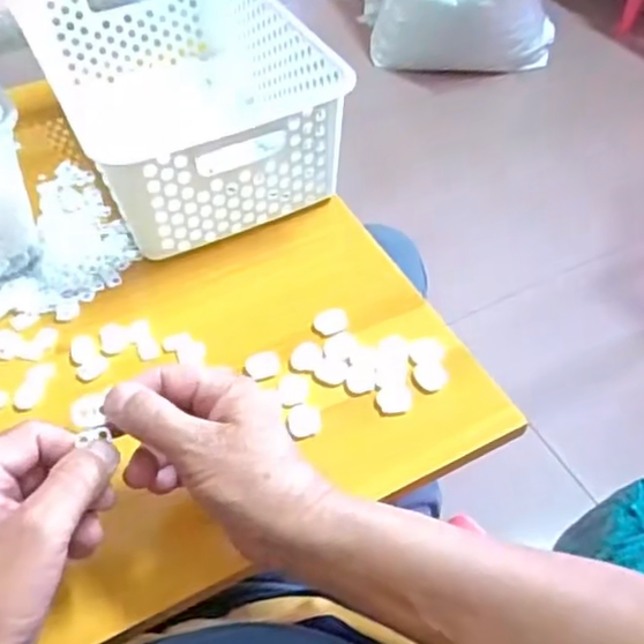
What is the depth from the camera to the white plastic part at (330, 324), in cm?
52.7
